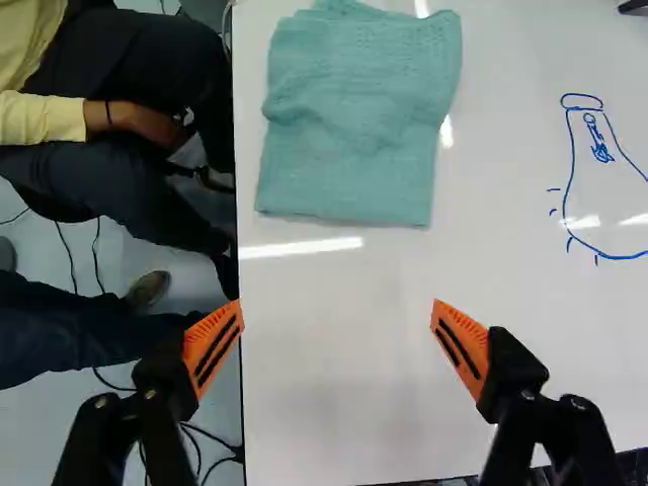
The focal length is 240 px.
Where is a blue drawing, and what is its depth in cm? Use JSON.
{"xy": [599, 152], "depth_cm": 22.3}
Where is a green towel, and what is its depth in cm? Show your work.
Location: (354, 122)
Opposite edges: (263, 102), (443, 121)
Apparent size = sqrt((443 - 263)**2 + (121 - 102)**2) = 181 px
Real size ~ 16.8 cm
Depth = focal length * real size / apparent size = 240 * 16.8 / 181 = 22.3 cm
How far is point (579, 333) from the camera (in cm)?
19.2
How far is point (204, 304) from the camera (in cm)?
101.5
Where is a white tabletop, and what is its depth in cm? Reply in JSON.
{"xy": [334, 406], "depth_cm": 19.3}
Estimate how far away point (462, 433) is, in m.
0.181
